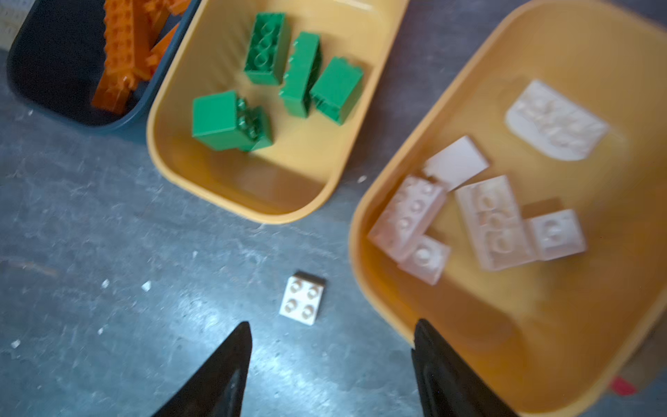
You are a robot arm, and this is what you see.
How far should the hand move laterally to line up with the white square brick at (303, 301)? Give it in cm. left: 2.4
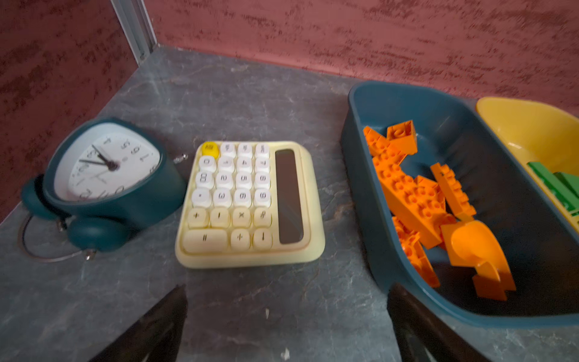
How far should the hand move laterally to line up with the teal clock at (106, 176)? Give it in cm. left: 14.2
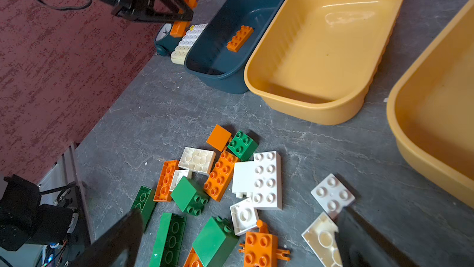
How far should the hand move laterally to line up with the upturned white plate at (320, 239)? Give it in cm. right: 8.0
